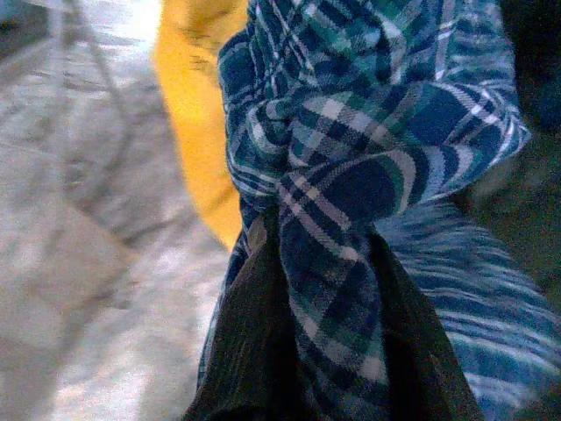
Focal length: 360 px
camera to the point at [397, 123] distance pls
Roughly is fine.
7 cm
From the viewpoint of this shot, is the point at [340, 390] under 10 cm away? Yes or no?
yes
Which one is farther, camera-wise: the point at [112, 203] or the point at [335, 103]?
the point at [112, 203]
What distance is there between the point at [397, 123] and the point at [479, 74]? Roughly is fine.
4 cm
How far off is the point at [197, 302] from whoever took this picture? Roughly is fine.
80 cm
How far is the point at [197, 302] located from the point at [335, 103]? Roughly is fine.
79 cm
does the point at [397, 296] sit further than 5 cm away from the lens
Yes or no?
yes
